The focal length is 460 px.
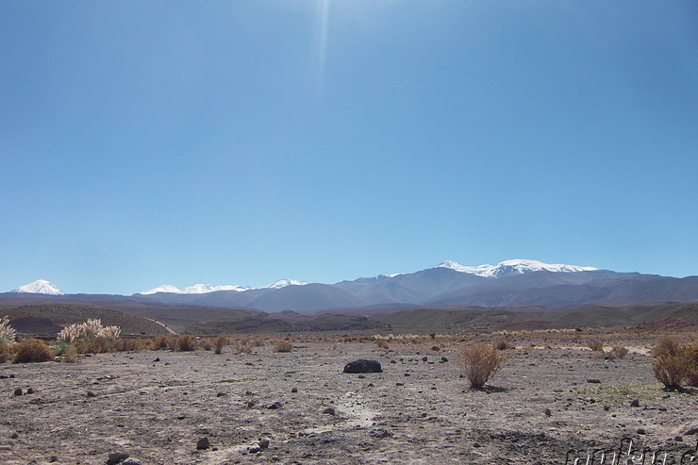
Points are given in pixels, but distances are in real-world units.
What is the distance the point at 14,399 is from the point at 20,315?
81490 millimetres

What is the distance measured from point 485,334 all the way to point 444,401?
56386 mm

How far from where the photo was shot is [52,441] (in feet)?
23.6

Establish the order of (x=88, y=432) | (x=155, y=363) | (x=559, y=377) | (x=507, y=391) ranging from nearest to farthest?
(x=88, y=432) → (x=507, y=391) → (x=559, y=377) → (x=155, y=363)

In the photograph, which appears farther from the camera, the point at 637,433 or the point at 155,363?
the point at 155,363

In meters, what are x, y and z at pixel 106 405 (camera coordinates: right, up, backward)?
(-5.26, -3.75, -10.15)

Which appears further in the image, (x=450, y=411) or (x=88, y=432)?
(x=450, y=411)

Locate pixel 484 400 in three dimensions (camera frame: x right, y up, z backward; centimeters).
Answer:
(319, -396, -1087)

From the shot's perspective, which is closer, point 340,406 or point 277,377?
point 340,406

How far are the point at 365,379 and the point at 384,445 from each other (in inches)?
324

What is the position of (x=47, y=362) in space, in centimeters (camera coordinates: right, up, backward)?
(-1246, -540, -1941)

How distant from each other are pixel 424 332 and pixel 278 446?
7387 centimetres

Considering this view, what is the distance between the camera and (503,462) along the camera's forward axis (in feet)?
20.0

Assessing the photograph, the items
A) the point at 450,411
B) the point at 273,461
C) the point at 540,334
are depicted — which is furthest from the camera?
the point at 540,334

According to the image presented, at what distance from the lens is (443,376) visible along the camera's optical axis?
51.7 ft

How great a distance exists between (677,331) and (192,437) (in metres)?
70.3

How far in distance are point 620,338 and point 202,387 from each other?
149 ft

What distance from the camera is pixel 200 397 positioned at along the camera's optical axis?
11313mm

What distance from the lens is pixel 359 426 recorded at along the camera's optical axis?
328 inches

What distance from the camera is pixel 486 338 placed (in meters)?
50.4

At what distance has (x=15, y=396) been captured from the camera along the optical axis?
35.2 feet

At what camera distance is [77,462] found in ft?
20.4

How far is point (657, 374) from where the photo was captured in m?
11.8
